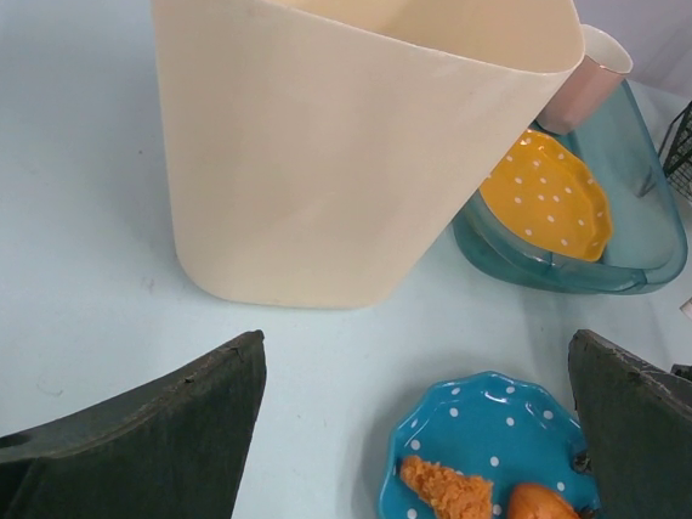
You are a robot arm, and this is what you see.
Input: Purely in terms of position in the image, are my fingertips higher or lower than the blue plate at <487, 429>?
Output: higher
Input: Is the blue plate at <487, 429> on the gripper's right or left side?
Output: right
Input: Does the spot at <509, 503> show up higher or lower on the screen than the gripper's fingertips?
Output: lower
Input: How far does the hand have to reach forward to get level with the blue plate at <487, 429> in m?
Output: 0.096
